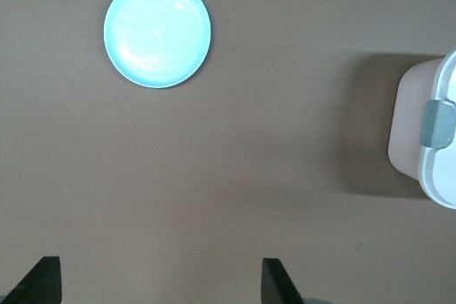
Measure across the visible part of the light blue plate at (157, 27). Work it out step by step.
Actual span ≈ 18.5 cm
Opposite edges: (104, 32), (210, 32)
Span in pixels = 210 - 104 = 106 px
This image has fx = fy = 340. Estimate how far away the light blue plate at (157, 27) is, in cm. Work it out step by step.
Distance from the camera = focal length × actual span / span in pixels = 340 × 18.5 / 106 = 59.3 cm
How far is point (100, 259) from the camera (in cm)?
67.9
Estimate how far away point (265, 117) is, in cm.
62.2
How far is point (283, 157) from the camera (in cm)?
63.2
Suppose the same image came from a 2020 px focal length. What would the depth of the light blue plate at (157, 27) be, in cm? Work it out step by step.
Distance from the camera = focal length × actual span / span in pixels = 2020 × 18.5 / 106 = 352.5 cm
